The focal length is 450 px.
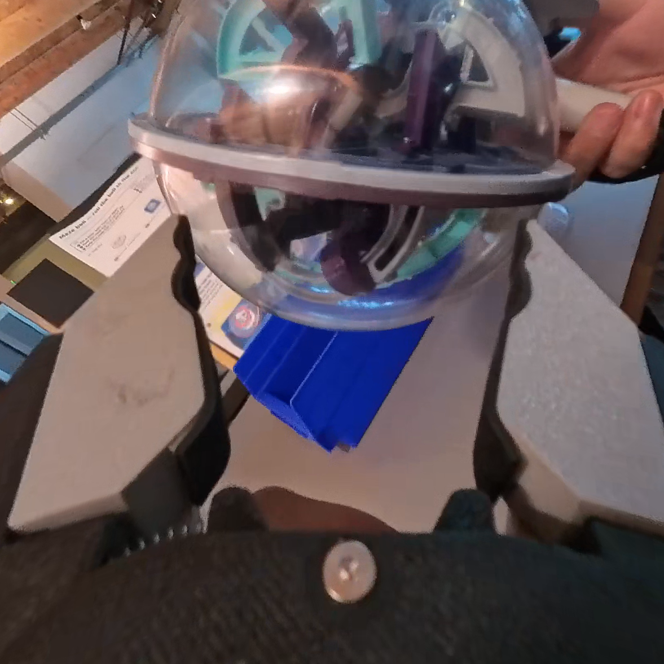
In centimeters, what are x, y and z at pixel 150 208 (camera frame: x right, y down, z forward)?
(-30.9, -21.8, 76.4)

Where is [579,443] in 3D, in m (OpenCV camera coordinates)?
(0.037, 0.015, 0.069)

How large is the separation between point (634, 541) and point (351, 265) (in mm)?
82

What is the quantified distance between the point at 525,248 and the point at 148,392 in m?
0.09

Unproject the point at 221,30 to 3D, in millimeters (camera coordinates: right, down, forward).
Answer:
(-31, -84, 114)

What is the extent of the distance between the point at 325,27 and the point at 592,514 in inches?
4.69

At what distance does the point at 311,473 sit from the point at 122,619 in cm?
51.4

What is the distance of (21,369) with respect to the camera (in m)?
0.08

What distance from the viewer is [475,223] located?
0.12 m

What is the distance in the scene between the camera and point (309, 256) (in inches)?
4.77

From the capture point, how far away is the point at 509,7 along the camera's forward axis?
117 mm

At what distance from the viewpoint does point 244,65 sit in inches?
4.39

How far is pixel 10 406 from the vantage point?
78 millimetres

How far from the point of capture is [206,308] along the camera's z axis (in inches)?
27.57

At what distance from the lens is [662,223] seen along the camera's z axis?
0.41 m

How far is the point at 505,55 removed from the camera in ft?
0.38
